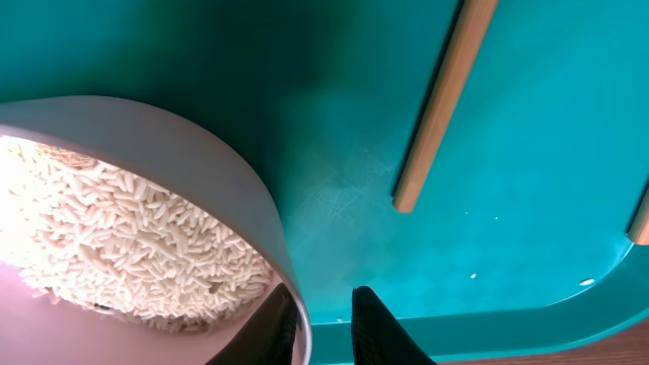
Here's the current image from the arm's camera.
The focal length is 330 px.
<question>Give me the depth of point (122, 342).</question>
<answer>13.0 cm</answer>
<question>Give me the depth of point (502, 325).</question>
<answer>15.9 cm</answer>
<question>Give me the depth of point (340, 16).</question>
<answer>8.8 cm</answer>
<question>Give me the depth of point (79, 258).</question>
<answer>11.2 cm</answer>
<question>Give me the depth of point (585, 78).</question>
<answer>10.0 cm</answer>
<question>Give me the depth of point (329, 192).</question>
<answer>11.9 cm</answer>
